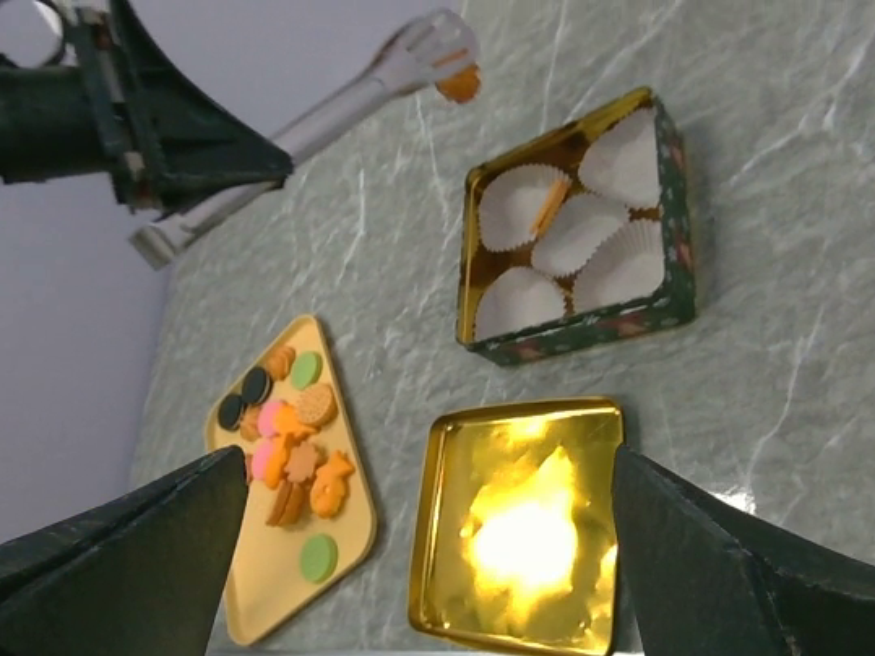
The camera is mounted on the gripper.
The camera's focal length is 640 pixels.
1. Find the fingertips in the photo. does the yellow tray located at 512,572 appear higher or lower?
Lower
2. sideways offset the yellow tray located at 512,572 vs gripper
Right by 51 millimetres
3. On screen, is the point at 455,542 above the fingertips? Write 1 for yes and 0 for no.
0
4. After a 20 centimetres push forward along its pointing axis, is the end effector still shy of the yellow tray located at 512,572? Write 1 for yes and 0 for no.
0
